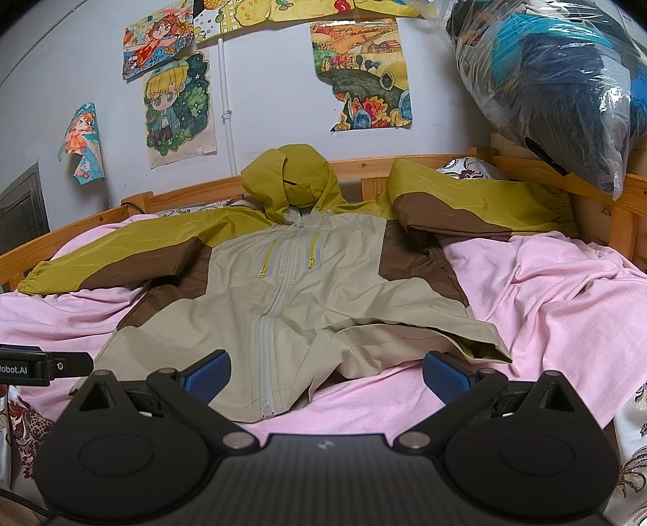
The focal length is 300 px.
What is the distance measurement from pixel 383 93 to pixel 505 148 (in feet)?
1.21

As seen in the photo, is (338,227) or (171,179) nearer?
(338,227)

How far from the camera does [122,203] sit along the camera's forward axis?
78.4cm

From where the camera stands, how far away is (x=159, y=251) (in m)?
0.56

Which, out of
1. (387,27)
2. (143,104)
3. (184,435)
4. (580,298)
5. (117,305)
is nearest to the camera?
(184,435)

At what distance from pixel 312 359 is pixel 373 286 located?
225mm

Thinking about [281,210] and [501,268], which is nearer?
[501,268]

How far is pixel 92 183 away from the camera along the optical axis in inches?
33.46

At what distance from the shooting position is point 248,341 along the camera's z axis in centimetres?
34.3

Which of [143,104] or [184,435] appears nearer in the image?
[184,435]

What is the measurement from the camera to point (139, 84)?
0.71m

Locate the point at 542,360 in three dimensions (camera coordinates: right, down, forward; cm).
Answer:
(20.7, 7.6, 22.8)

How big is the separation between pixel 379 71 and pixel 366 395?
837mm

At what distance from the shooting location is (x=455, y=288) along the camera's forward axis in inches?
15.34

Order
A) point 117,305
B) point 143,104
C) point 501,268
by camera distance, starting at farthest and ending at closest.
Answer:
1. point 143,104
2. point 117,305
3. point 501,268

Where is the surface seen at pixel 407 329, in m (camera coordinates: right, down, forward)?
(0.073, 0.044, 0.269)

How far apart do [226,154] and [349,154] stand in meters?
0.37

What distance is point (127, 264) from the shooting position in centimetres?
50.1

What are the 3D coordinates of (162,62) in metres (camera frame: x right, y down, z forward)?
(-0.555, -0.731, 0.682)

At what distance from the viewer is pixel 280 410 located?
0.24 meters

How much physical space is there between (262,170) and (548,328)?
2.273ft

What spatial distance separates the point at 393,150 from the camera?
78.9 cm

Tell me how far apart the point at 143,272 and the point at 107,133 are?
0.75 metres
